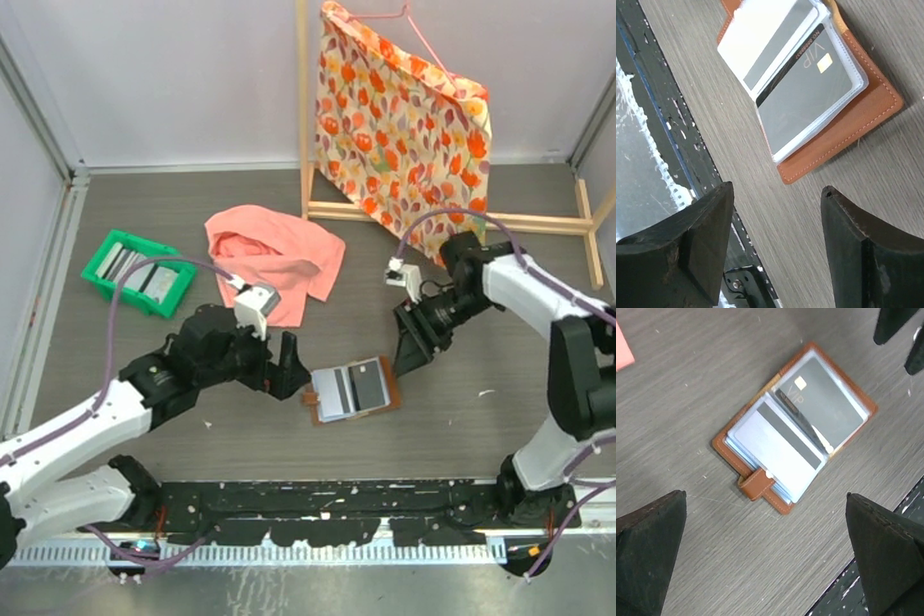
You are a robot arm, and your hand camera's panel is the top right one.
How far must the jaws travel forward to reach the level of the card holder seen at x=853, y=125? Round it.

Close to 4 cm.

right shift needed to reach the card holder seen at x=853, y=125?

Yes

